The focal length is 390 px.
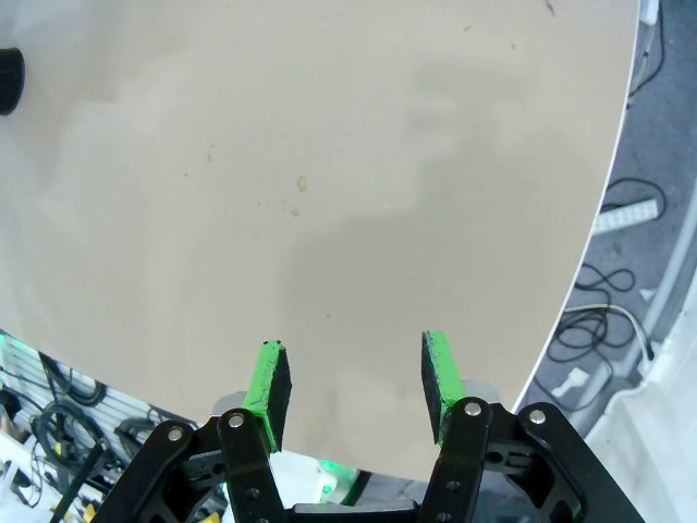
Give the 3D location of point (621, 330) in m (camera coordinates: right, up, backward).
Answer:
(0.994, -0.224, -1.194)

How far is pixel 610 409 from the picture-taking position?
49.90 inches

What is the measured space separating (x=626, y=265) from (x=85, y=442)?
165.2 centimetres

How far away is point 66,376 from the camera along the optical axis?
63.2 centimetres

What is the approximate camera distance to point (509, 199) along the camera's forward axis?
0.27m

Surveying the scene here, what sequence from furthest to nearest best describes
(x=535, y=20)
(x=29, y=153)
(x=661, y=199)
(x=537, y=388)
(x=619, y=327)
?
1. (x=537, y=388)
2. (x=619, y=327)
3. (x=661, y=199)
4. (x=29, y=153)
5. (x=535, y=20)

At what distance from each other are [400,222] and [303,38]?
152 mm

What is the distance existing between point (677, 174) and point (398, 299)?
130.3 cm

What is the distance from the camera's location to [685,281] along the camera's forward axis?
1076mm

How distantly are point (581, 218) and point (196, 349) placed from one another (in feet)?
1.17

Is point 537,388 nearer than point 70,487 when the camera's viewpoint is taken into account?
No

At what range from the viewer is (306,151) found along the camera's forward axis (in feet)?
0.90

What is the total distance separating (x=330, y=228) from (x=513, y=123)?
0.15 metres

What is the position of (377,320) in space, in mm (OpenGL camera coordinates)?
(23, -42, -319)

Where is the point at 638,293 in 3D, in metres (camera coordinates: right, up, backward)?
(1.024, -0.086, -1.134)

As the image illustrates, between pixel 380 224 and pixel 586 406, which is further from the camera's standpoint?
pixel 586 406

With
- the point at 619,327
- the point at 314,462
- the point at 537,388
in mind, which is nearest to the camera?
the point at 314,462

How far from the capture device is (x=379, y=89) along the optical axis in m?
0.25

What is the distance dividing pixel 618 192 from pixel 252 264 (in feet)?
3.95

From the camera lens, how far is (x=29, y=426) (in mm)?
737

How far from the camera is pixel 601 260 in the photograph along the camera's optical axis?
3.676ft

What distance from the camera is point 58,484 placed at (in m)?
0.69
